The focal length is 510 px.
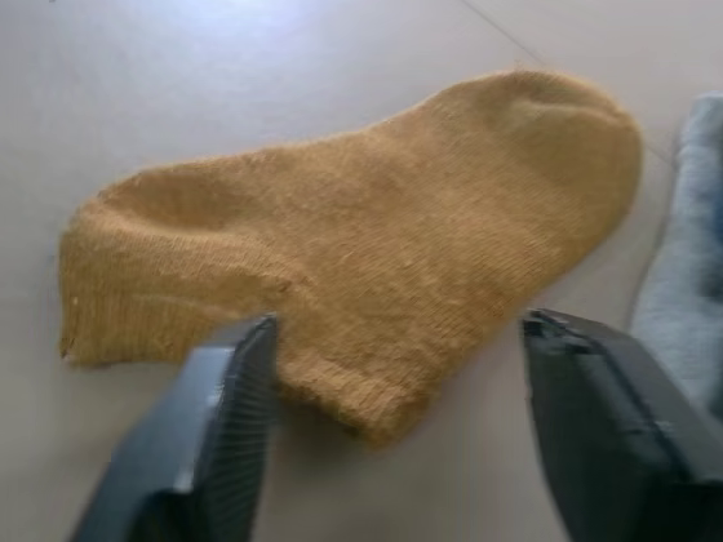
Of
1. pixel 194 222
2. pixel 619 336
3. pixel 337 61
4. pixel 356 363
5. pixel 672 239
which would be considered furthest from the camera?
pixel 337 61

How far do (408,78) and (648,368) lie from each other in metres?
0.15

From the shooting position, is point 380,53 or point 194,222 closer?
point 194,222

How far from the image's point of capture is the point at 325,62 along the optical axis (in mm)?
194

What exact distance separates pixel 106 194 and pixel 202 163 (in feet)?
0.08

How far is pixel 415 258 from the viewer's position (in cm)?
12.8

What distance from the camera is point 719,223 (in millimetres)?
153

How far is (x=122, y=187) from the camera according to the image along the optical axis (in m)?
0.13

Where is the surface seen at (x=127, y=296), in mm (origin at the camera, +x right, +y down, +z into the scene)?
(-51, 6, 110)

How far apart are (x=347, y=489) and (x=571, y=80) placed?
5.96 inches

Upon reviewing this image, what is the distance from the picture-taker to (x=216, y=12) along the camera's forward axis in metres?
0.21

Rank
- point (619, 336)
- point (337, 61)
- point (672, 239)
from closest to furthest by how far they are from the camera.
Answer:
point (619, 336) → point (672, 239) → point (337, 61)

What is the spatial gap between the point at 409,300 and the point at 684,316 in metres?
0.07

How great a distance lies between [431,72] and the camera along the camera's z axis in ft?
0.66

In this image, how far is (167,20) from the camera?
200 millimetres

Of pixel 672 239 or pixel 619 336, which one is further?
pixel 672 239

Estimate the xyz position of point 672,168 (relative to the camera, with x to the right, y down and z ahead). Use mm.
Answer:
(109, -36, 179)

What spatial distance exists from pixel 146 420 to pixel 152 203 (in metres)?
0.08

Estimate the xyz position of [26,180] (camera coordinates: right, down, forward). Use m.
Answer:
(-0.093, -0.025, 0.138)

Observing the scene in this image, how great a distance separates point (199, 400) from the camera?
67mm

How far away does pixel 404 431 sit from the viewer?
99mm

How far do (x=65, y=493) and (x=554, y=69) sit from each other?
0.22 m

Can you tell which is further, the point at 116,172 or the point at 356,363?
the point at 116,172
